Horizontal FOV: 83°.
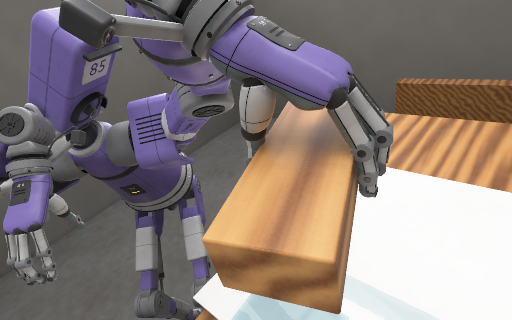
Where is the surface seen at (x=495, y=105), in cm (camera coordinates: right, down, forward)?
(141.4, -32.2, 170.9)

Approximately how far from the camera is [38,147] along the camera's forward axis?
0.498 metres

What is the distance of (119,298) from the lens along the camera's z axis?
1666mm

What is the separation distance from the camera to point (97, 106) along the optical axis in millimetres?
704

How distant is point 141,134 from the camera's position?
2.254 feet

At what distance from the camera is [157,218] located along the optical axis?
3.793 feet

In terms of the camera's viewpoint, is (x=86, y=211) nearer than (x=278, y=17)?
Yes

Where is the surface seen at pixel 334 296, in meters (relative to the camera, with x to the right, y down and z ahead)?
(0.043, 0.075, 0.160)

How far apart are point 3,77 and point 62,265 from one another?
51.18 inches

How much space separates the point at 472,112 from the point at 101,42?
2187 mm

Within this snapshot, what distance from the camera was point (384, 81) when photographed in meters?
2.318

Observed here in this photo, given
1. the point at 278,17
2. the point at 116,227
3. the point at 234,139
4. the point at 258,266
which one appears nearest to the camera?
the point at 258,266

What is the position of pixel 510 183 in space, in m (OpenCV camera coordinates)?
(0.668, 0.062, 0.760)

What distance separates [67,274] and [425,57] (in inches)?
112.97

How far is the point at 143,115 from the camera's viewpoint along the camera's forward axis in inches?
27.18

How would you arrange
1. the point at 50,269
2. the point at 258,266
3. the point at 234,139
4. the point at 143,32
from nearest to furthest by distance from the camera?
1. the point at 258,266
2. the point at 143,32
3. the point at 50,269
4. the point at 234,139

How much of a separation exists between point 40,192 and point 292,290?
48.6cm

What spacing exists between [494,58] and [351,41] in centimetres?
94.2

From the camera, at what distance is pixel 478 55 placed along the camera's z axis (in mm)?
1847

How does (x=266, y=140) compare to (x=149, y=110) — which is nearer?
(x=266, y=140)

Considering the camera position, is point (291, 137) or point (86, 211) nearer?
point (291, 137)

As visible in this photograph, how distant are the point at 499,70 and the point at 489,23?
299 millimetres

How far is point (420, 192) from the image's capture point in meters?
0.798
